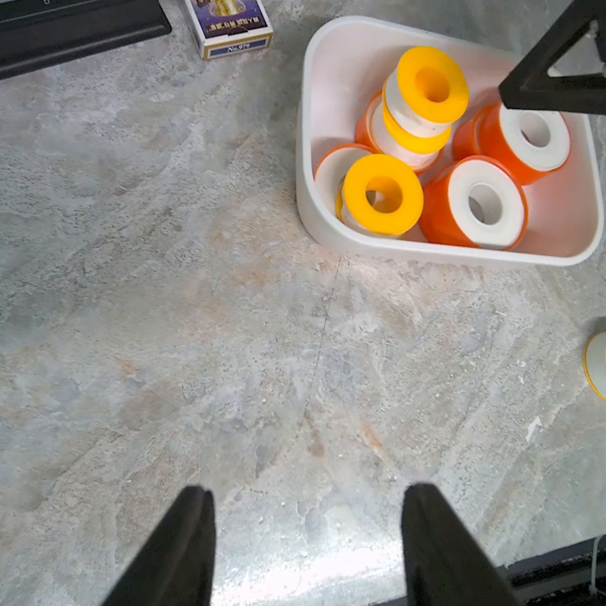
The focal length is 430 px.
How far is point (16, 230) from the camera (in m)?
0.280
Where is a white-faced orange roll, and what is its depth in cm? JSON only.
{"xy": [473, 196], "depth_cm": 33.9}
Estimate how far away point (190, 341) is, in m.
0.295
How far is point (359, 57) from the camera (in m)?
0.347
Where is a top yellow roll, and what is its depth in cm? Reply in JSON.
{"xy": [434, 90], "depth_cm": 32.9}
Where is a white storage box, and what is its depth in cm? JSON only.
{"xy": [357, 47], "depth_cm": 33.9}
